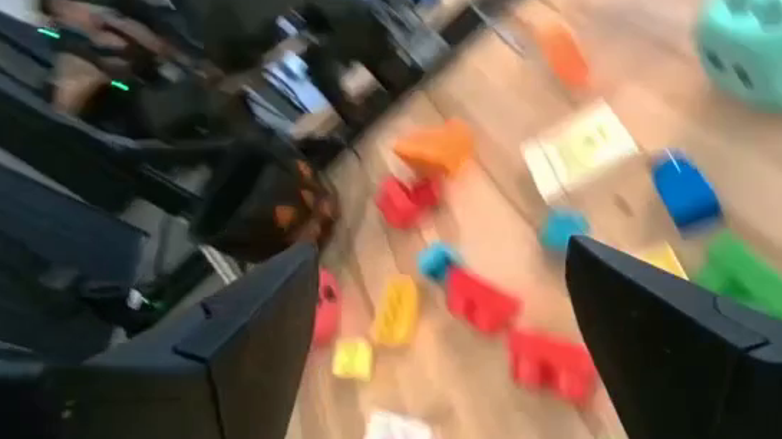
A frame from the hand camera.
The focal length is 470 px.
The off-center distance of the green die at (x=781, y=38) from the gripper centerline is 9.4 in right.
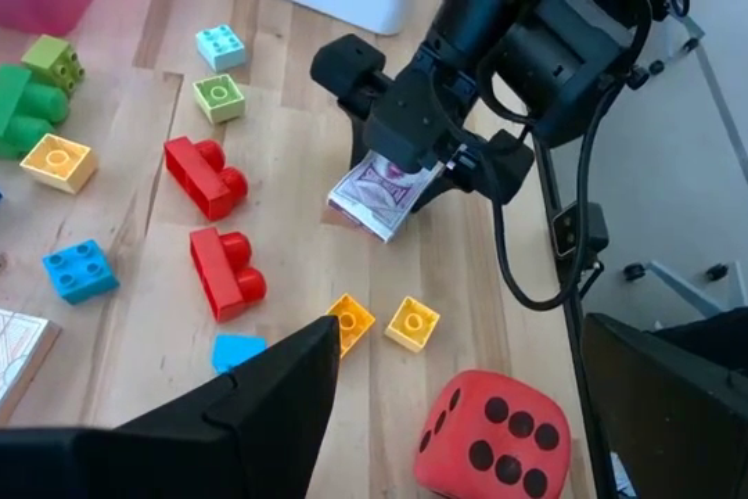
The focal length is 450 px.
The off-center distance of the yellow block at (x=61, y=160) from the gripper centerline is 11.0 in left.
